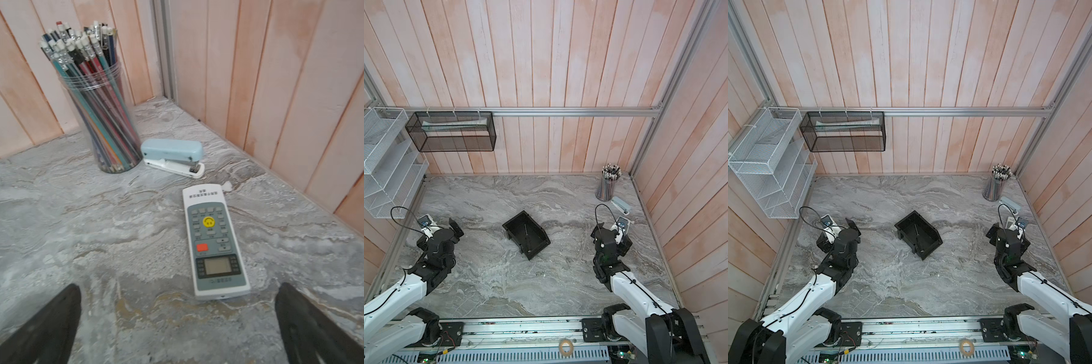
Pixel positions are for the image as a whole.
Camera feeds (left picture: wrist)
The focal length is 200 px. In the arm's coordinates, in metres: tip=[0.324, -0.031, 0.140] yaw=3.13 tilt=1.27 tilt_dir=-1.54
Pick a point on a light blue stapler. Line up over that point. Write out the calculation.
Light blue stapler: at (171, 155)
Where the gripper would land: (194, 346)
Offset right in the image ≈ -0.019 m
Offset up in the image ≈ 0.210 m
Image right, in the arm's axes = (cos(yaw), sin(yaw)) = (cos(3.13), sin(3.13)) = (-1.000, 0.012)
Image up, in the arm's axes = (-sin(yaw), cos(yaw)) = (-0.012, -1.000)
Move = offset right × image right + offset up × image up = -0.019 × (-1.000, 0.012) + 0.210 × (-0.012, -1.000) = (0.016, -0.210) m
New position = tip + move = (0.324, -0.031) + (0.016, -0.210) = (0.340, -0.241) m
Length of the move = √(0.016² + (-0.210)²) = 0.211 m
Lined up already (within 0.02 m)? 0.211 ≥ 0.02, so no
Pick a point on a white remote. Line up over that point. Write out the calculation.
White remote: at (214, 242)
Where the gripper would land: (194, 346)
Offset right in the image ≈ 0.028 m
Offset up in the image ≈ 0.085 m
Image right, in the arm's axes = (cos(yaw), sin(yaw)) = (cos(3.13), sin(3.13)) = (-1.000, 0.012)
Image up, in the arm's axes = (-sin(yaw), cos(yaw)) = (-0.012, -1.000)
Move = offset right × image right + offset up × image up = 0.028 × (-1.000, 0.012) + 0.085 × (-0.012, -1.000) = (-0.029, -0.085) m
New position = tip + move = (0.324, -0.031) + (-0.029, -0.085) = (0.295, -0.116) m
Length of the move = √((-0.029)² + (-0.085)²) = 0.090 m
Lined up already (within 0.02 m)? 0.090 ≥ 0.02, so no
